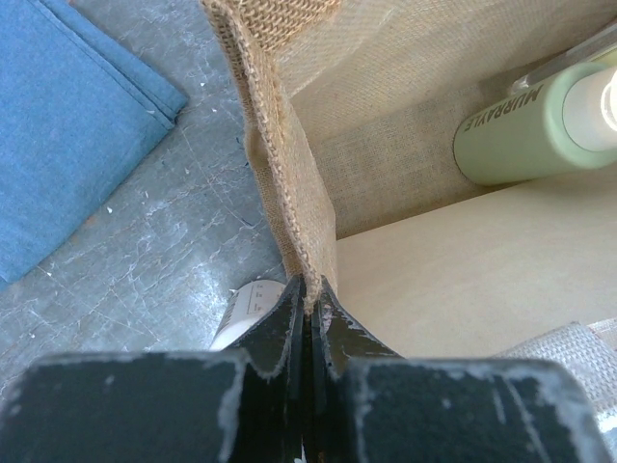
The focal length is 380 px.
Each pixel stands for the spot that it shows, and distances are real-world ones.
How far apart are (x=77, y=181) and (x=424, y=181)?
0.29 m

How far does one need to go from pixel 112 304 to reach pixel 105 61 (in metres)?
0.20

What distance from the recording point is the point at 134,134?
0.29 m

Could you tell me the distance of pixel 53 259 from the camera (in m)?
0.31

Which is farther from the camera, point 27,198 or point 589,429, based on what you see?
point 27,198

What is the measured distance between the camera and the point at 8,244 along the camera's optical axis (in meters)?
0.28

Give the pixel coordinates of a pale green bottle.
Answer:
[535, 125]

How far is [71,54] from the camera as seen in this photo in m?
0.28

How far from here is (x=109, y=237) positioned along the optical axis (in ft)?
1.04

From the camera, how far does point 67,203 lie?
0.950 ft

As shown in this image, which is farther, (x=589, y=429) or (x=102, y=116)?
(x=102, y=116)

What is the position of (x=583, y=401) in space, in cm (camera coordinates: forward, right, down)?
(3.1, 2.3, 1.4)

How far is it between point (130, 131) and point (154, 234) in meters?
0.09

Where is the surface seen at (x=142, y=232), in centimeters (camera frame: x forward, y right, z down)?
(32.2, -14.8, 0.2)

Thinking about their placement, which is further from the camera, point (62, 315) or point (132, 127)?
point (62, 315)

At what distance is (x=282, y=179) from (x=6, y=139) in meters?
0.29

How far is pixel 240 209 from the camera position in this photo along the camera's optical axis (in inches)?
13.08

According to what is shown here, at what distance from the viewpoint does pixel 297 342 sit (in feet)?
0.28
